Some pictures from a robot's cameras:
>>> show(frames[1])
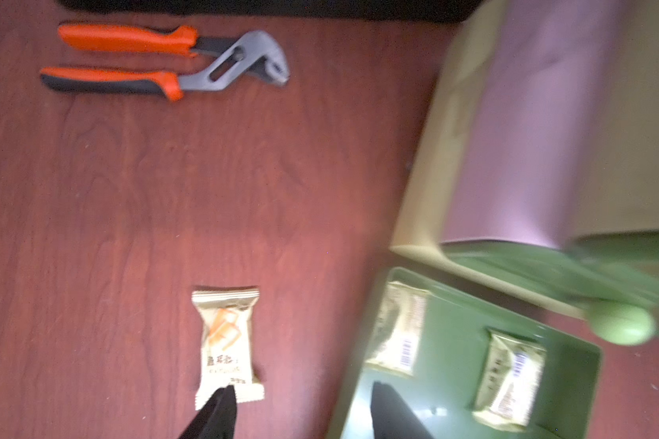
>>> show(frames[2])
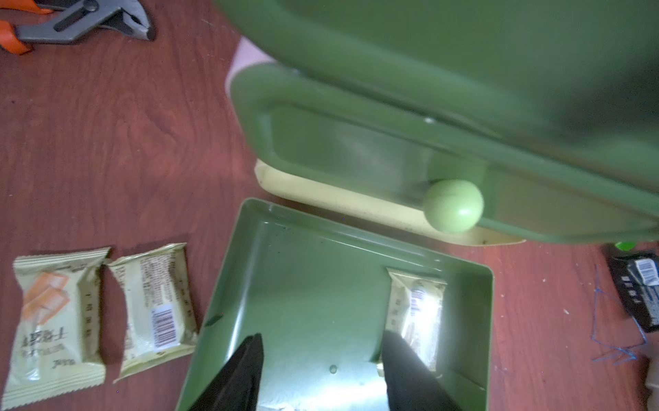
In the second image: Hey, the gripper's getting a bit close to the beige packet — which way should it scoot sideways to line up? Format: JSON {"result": "left"}
